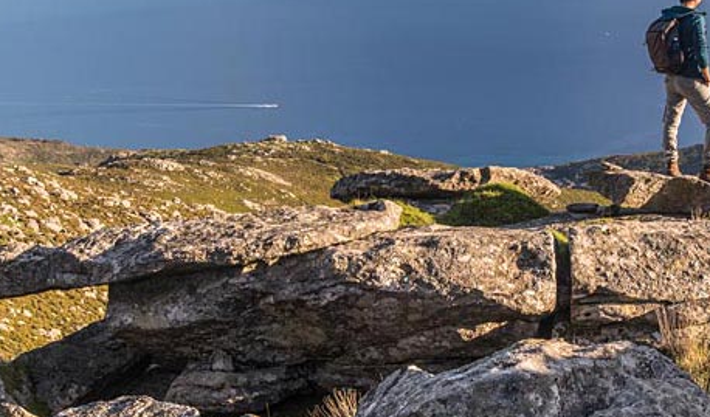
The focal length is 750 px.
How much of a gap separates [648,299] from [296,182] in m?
52.2

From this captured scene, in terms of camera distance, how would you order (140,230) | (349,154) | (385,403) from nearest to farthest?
(385,403) → (140,230) → (349,154)

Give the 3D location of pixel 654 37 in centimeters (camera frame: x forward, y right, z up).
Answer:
(1593, 658, 377)

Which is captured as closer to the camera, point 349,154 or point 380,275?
point 380,275

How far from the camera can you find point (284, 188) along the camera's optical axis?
57.4 metres

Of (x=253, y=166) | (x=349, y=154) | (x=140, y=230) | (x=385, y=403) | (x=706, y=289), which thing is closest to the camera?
(x=385, y=403)

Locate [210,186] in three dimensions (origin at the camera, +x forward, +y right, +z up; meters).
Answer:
(49.77, -8.94, 1.31)

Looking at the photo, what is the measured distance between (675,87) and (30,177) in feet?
89.6

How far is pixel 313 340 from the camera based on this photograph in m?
13.2

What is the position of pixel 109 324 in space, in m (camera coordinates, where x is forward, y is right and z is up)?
(14.04, -4.26, -2.08)

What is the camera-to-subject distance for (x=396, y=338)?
41.4ft

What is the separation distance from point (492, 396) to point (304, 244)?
5326mm

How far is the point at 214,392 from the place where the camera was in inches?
534

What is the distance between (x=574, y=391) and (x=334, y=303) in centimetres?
504

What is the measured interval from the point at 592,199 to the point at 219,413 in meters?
17.5

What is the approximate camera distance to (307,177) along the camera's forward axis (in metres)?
67.2

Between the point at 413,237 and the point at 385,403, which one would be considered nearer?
the point at 385,403

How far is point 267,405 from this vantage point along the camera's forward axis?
13390 millimetres

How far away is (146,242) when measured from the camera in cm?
1337

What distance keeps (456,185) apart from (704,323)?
924cm

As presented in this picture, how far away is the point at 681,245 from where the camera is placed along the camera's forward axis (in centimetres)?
1233

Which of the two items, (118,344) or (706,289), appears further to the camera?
(118,344)

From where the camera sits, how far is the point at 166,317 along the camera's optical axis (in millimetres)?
13472
